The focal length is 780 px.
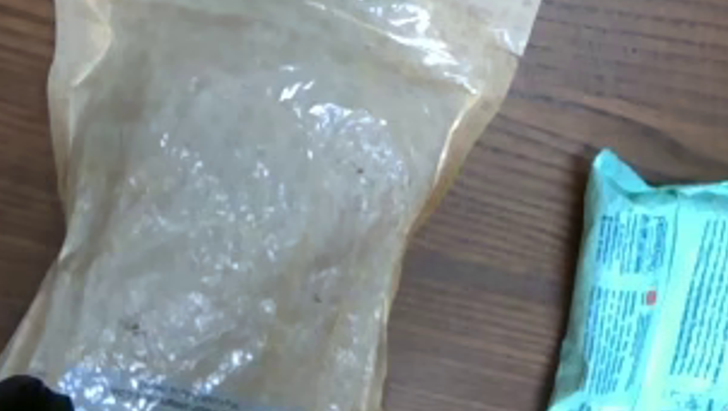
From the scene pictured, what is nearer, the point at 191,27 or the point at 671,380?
the point at 191,27

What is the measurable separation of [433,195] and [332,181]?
3.5 cm

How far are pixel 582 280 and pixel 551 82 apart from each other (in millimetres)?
73

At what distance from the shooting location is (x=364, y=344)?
26.2 centimetres

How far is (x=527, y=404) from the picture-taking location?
30.3cm

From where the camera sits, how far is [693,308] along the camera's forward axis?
0.902 feet

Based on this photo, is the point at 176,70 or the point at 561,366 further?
the point at 561,366

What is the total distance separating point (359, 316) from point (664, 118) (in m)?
0.14

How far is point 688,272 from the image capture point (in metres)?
0.27

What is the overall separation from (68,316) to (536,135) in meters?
0.17

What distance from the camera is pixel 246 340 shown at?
0.849 feet

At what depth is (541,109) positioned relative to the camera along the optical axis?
0.939 ft

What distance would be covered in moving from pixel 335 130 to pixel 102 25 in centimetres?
8.0

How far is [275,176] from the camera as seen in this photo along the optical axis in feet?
0.82

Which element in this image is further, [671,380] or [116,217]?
[671,380]

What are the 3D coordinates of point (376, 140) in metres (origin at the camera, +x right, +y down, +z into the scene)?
(0.004, -0.021, 0.254)

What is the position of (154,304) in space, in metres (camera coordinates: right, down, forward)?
(-0.065, 0.030, 0.253)

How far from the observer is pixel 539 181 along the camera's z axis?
29.0cm

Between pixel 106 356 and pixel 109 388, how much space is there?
1.0 centimetres

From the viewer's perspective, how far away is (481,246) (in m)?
0.29

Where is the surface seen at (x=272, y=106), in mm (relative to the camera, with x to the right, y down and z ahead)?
(-28, -31, 248)
